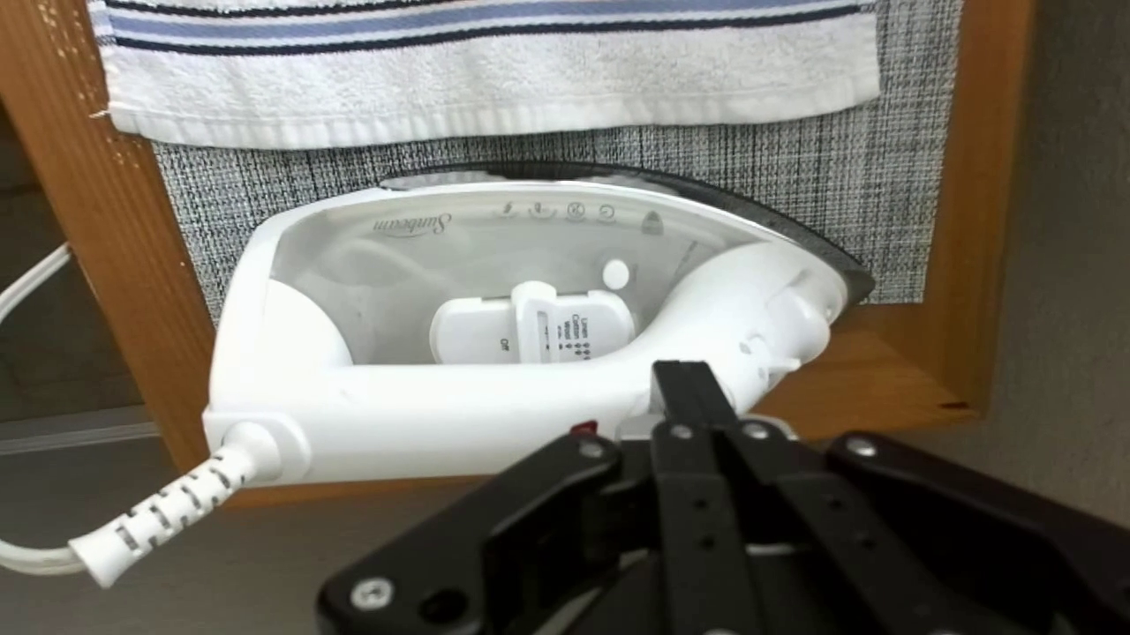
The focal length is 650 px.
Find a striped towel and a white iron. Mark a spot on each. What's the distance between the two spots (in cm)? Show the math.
Striped towel: at (237, 73), depth ≈ 25.5 cm
White iron: at (429, 289), depth ≈ 24.2 cm
Gap in the image plane ≈ 11.6 cm
Depth gap = 25.5 − 24.2 = 1.3 cm
Distance = √(gap in the image plane² + depth gap²) = √(11.6² + 1.3²) = 11.7 cm
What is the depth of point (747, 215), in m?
0.259
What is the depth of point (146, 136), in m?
0.267
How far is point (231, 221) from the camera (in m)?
0.285
